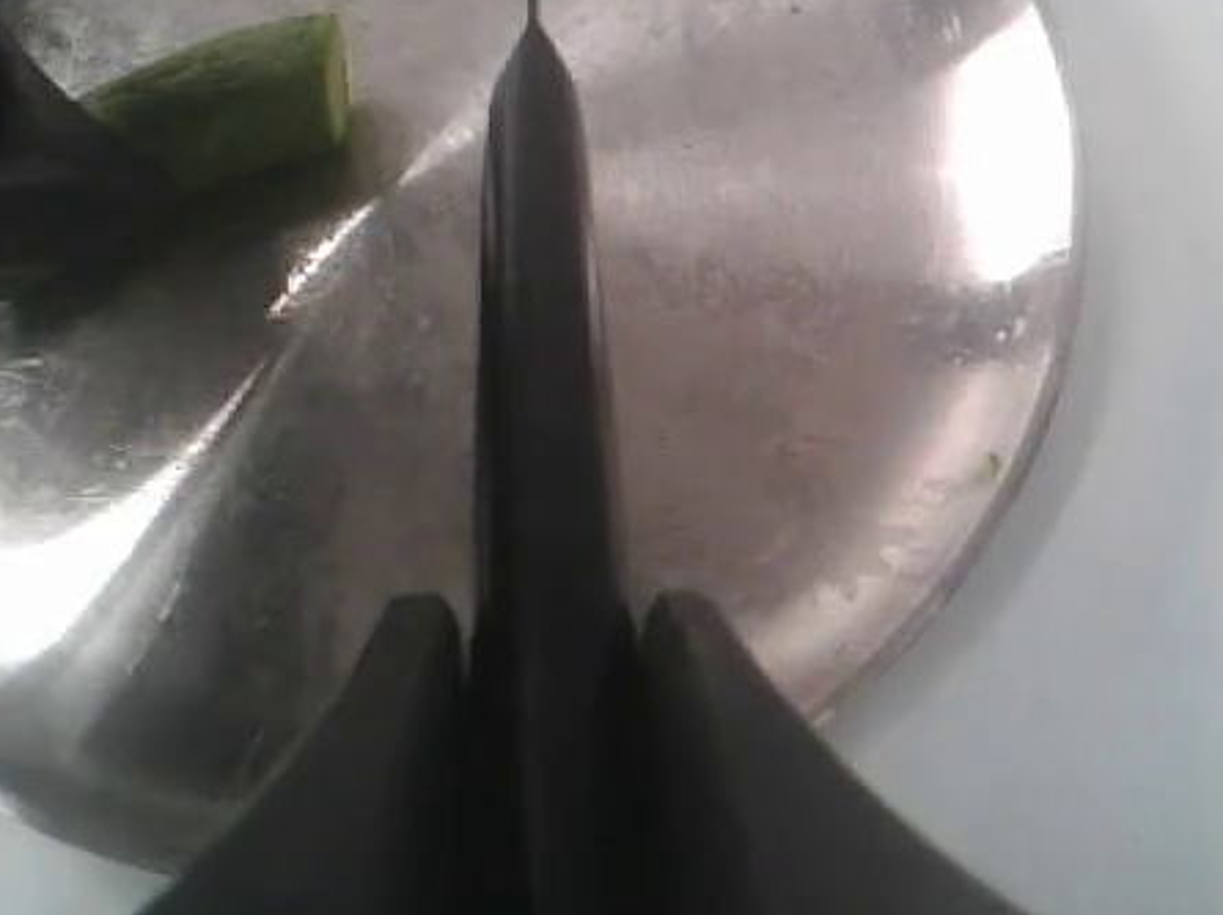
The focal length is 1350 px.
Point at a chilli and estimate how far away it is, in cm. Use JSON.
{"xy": [232, 94], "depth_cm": 26.1}
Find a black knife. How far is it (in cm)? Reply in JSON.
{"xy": [540, 347], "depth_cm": 13.4}
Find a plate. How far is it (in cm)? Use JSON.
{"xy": [861, 212], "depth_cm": 26.5}
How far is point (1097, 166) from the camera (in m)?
0.270
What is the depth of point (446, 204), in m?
0.275
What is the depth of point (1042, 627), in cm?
23.3
